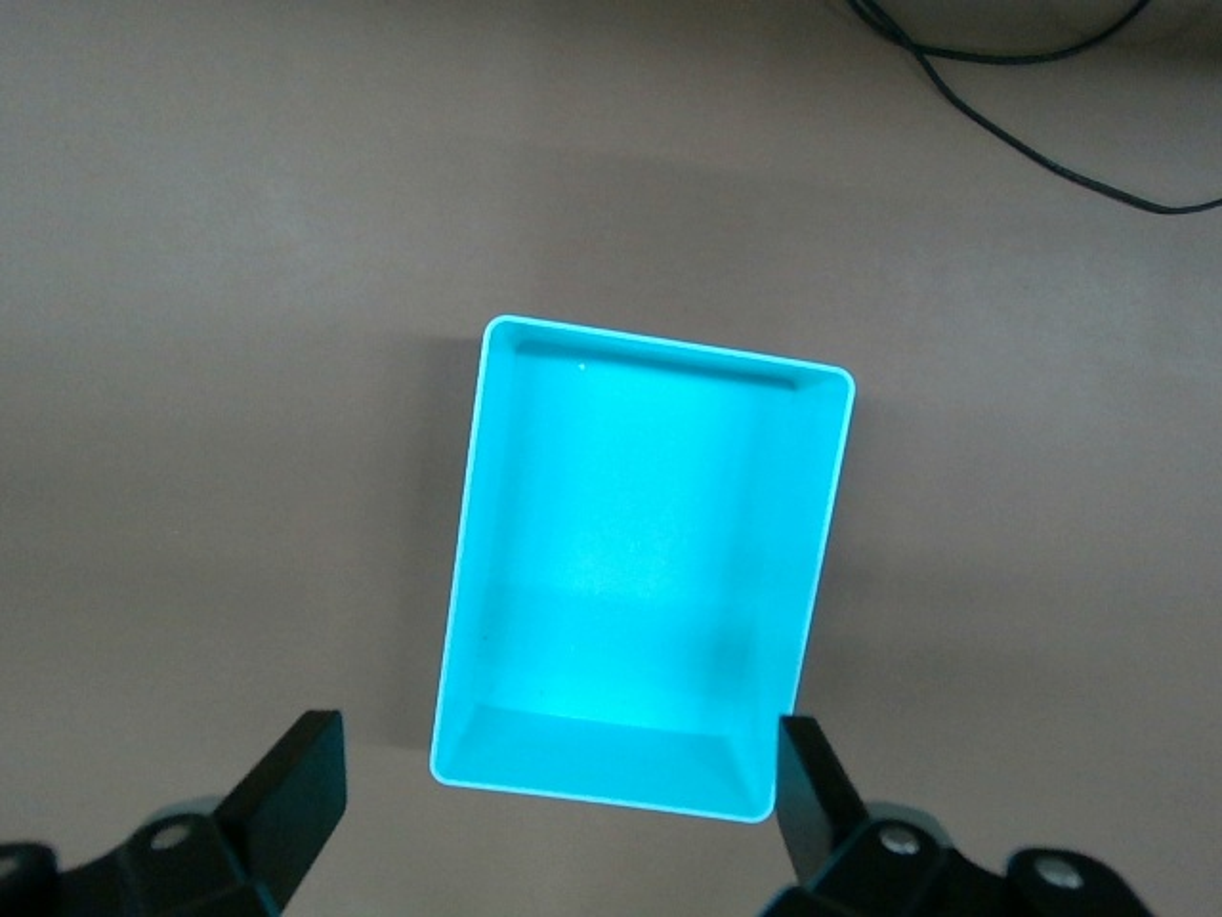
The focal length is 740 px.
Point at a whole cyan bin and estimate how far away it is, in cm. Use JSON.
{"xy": [652, 476], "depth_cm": 57.7}
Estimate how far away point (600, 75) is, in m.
0.541
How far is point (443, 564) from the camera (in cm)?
58.0
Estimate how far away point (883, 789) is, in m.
0.609
